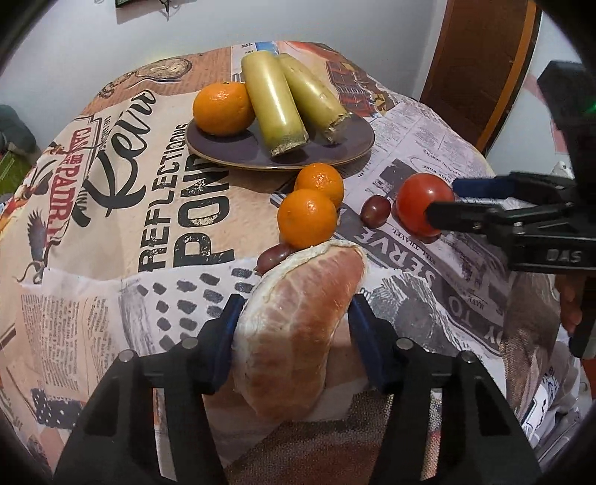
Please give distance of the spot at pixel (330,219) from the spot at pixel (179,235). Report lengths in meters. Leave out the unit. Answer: 0.103
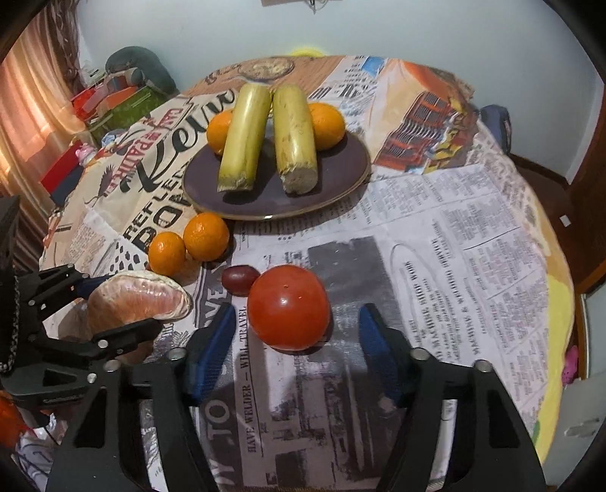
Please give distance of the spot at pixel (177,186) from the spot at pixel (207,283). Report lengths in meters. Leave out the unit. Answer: 0.148
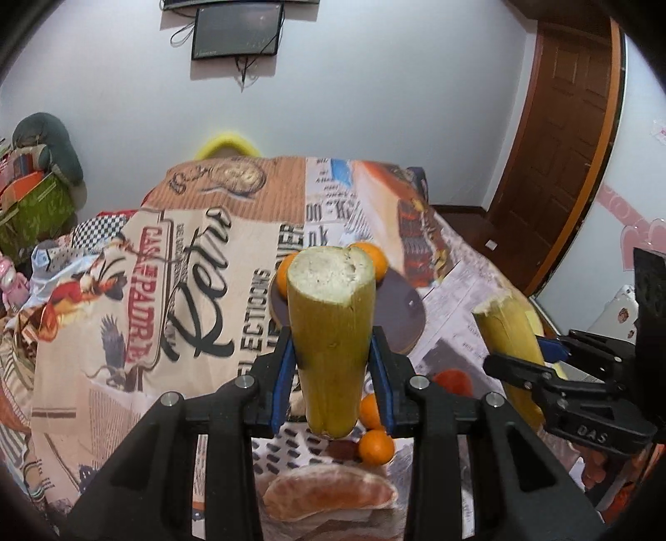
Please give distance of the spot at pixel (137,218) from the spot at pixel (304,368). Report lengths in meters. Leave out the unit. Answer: 0.424
